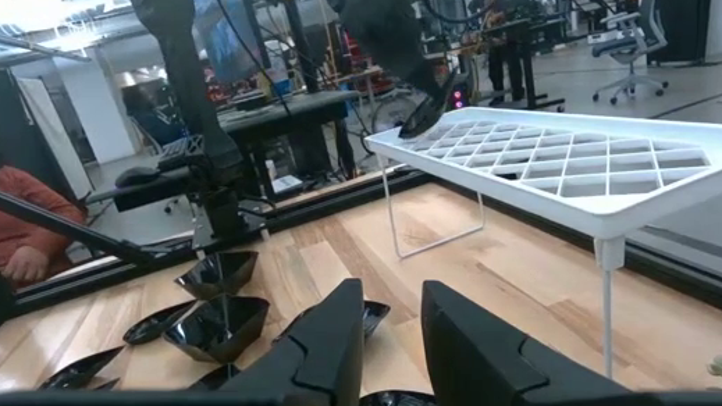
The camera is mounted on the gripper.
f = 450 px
Depth of pixel 340,252 from the viewer?
60.3 centimeters
Depth of pixel 472,216 from the viewer?
62.0 centimeters
Depth of pixel 9,366 from the viewer?
50.5 centimeters
Depth of pixel 354,213 from the viewer?
72.6 centimeters
Depth of pixel 480,195 from the viewer?
64.4 centimeters
Depth of pixel 668,7 from the viewer?
424.2 centimeters
Looking at this photo, what's the depth of pixel 591,3?
433.4 centimeters
